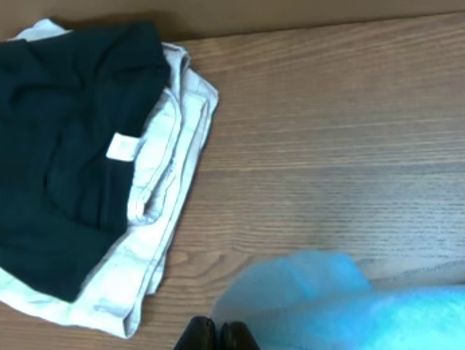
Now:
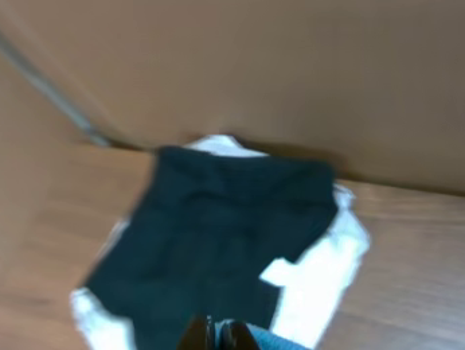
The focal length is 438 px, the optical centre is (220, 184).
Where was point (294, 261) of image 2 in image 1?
[139, 133]
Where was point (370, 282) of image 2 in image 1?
[227, 135]
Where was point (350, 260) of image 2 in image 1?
[198, 118]
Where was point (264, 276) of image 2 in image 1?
[109, 155]
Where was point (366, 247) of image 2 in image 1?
[215, 102]
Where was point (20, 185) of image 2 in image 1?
out of view
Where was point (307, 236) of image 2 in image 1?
[143, 103]
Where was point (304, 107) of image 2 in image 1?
out of view
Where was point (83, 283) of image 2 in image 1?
out of view
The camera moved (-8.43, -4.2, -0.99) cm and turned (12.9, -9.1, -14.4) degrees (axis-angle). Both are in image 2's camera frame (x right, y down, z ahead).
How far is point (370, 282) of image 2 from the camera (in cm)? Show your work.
Same point in image 1: (227, 135)
Lens distortion: small
Corrected for the turn = (227, 135) rotated by (-12.9, 9.1, 14.4) degrees = (297, 245)
Shift in x = 297 - 370 = -73 px
Pixels from centre = 297 - 220 = 77 px
Depth = (focal length × move right - pixels from centre × move ahead) / shift = (438 × (-8.43) - 77 × (-0.99)) / (-73) = (-3692.34 - (-76.23)) / (-73) = -3616.11 / (-73) = 49.5 cm
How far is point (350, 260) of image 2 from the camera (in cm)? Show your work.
Same point in image 1: (198, 118)
Lens distortion: small
Corrected for the turn = (198, 118) rotated by (-12.9, 9.1, 14.4) degrees = (272, 222)
Shift in x = 272 - 350 = -78 px
Pixels from centre = 272 - 220 = 52 px
Depth = (focal length × move right - pixels from centre × move ahead) / shift = (438 × (-8.43) - 52 × (-0.99)) / (-78) = (-3692.34 - (-51.48)) / (-78) = -3640.86 / (-78) = 46.7 cm
